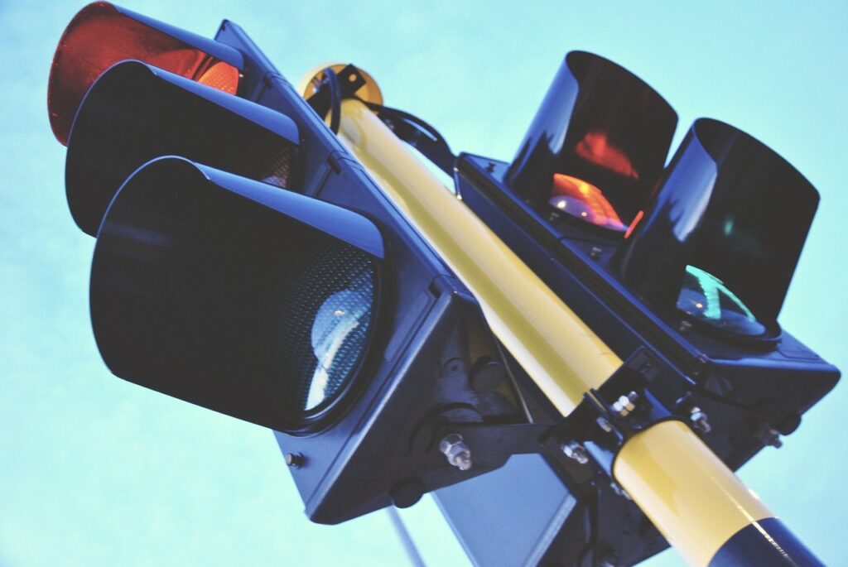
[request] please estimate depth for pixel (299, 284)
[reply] about 999 mm
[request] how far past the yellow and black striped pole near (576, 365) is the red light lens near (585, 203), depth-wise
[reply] about 501 mm
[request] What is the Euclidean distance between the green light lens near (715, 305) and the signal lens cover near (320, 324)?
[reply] about 695 mm
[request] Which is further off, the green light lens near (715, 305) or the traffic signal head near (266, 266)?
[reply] the green light lens
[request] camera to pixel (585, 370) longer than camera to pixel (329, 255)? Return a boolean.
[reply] true
